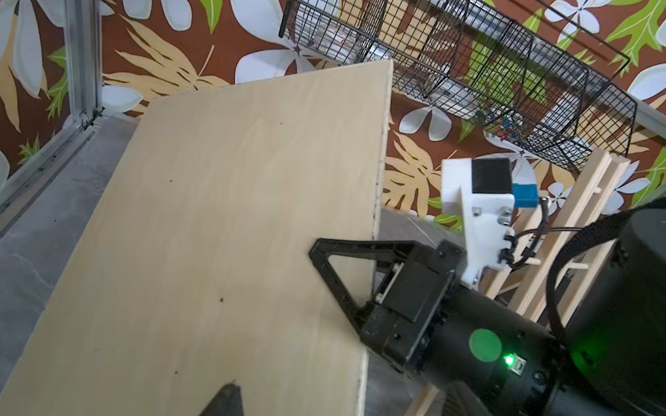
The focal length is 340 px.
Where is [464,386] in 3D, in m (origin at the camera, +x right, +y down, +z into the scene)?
(0.035, 0.044, 0.089)

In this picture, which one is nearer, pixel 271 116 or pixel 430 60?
pixel 271 116

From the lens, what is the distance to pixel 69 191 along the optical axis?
0.489 meters

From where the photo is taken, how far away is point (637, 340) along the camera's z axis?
0.113 meters

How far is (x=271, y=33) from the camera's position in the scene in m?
0.575

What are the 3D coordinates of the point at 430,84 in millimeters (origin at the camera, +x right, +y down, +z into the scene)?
(174, -206, 606)

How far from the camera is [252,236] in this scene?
0.905ft

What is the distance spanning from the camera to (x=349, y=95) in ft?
1.009

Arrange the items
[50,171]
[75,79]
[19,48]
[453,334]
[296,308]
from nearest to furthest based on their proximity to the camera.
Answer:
[453,334] → [296,308] → [19,48] → [50,171] → [75,79]

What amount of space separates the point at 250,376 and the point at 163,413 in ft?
0.217

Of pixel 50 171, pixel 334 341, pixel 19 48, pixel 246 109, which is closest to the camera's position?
pixel 334 341

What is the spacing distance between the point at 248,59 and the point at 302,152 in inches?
15.13

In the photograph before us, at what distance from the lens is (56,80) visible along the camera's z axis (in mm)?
555

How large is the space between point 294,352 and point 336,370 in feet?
0.099

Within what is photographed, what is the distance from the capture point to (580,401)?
0.145 m

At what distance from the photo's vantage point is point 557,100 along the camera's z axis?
63.2 centimetres

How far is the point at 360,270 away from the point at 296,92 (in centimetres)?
18.9

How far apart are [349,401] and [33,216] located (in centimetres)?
47.4

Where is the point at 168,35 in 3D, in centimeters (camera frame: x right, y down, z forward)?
(-27.3, -26.9, 58.0)

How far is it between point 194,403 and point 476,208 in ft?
0.712

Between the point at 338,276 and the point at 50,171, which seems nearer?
the point at 338,276

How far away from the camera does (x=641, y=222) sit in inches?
4.80

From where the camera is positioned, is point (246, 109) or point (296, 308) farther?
point (246, 109)
